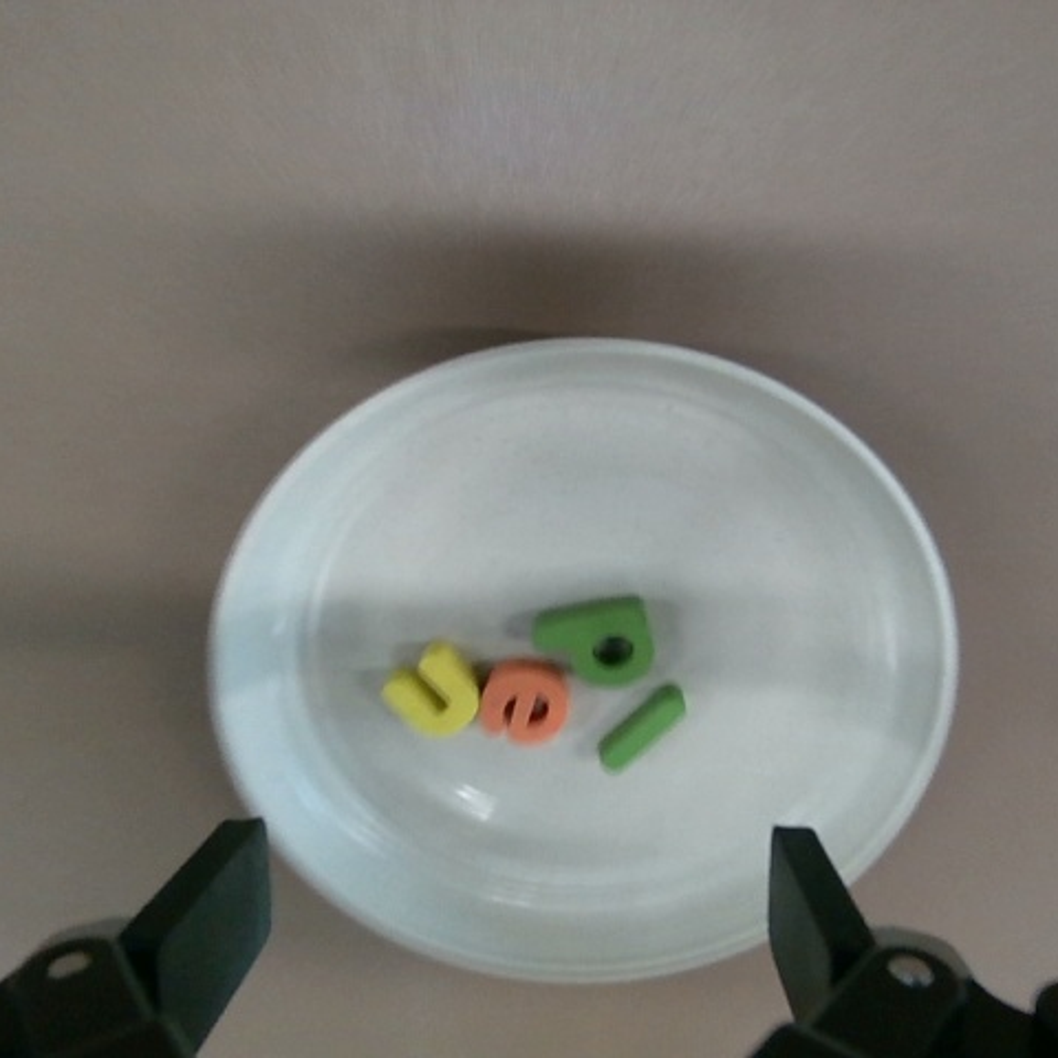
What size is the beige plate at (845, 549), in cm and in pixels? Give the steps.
Real span: about 19.8 cm
Edge pixels: (210, 661), (957, 661)
Apparent span = 957 - 210 = 747 px
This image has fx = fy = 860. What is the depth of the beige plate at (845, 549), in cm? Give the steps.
Distance = focal length * real span / apparent span = 860 * 19.8 / 747 = 22.8 cm
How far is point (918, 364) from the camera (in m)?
0.224
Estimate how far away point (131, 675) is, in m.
0.258
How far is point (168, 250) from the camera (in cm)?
21.2
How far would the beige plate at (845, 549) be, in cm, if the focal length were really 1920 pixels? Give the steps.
Distance = focal length * real span / apparent span = 1920 * 19.8 / 747 = 50.9 cm
